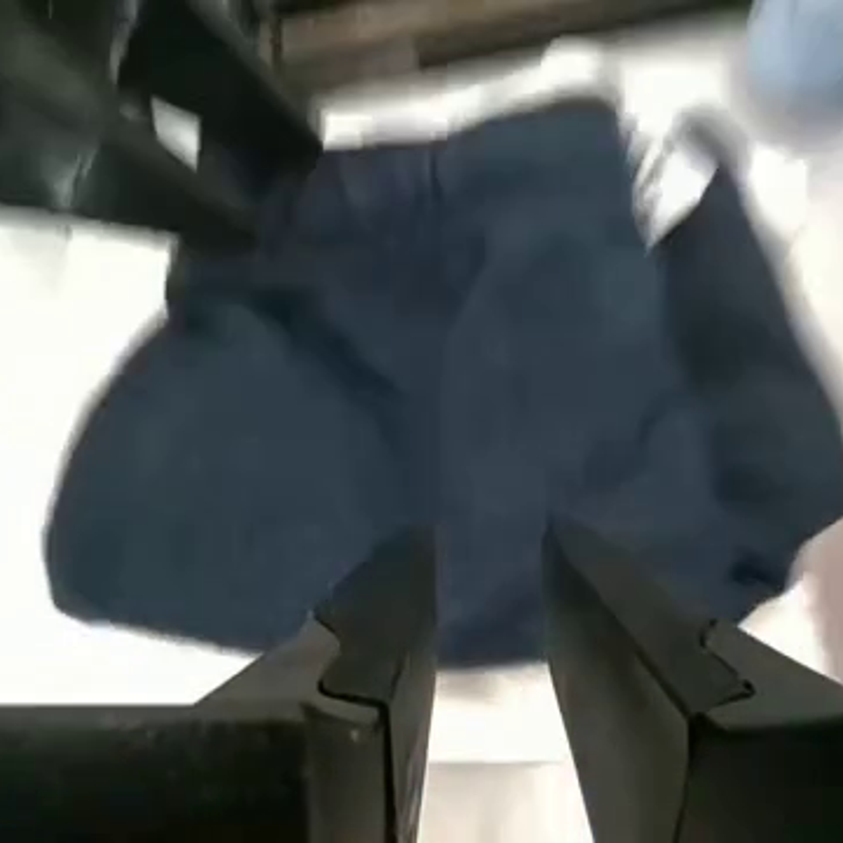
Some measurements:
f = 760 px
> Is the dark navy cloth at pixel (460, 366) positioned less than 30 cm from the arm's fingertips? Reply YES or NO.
YES
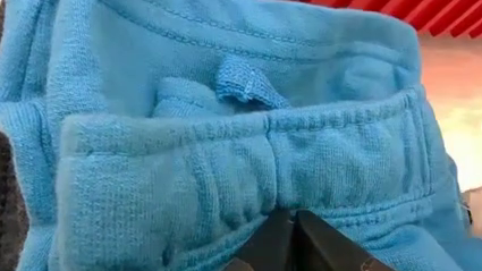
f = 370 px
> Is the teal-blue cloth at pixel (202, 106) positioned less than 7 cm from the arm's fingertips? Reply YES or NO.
YES
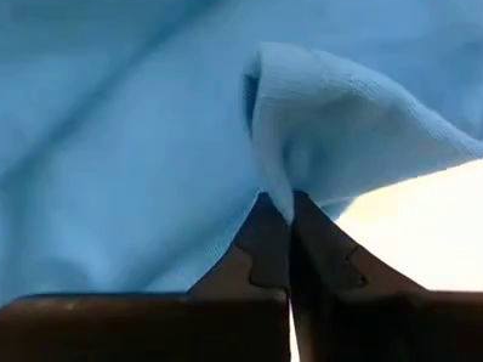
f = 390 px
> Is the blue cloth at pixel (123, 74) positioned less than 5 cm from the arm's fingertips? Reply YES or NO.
NO
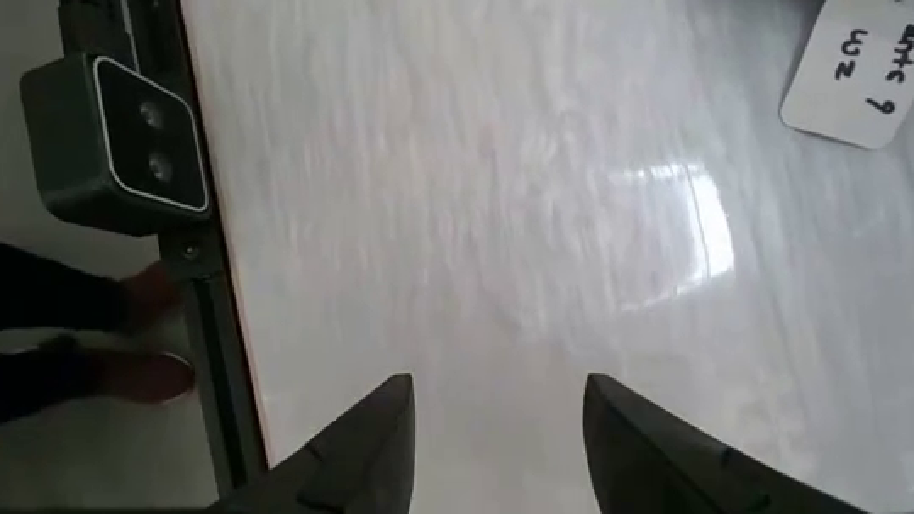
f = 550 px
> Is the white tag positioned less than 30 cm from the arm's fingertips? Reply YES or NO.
YES
